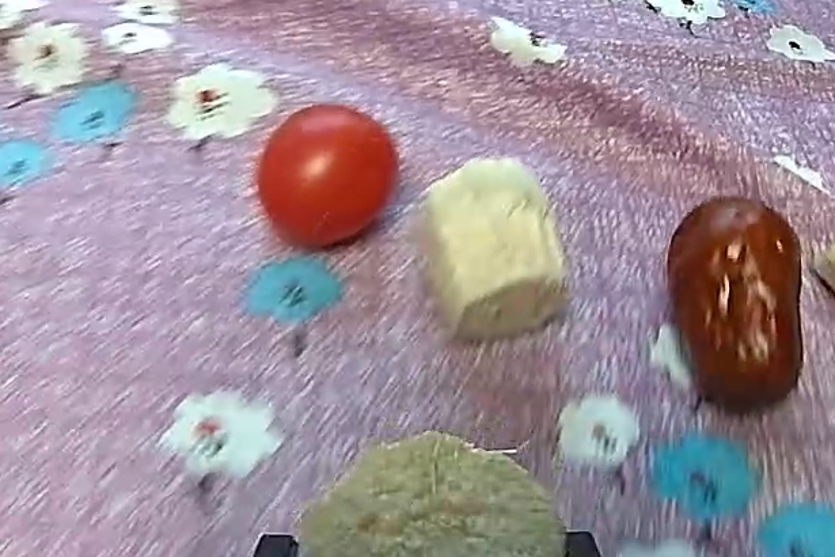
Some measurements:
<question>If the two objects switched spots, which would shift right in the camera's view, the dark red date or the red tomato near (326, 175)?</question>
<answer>the red tomato</answer>
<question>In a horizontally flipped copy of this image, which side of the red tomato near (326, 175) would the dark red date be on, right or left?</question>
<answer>left</answer>
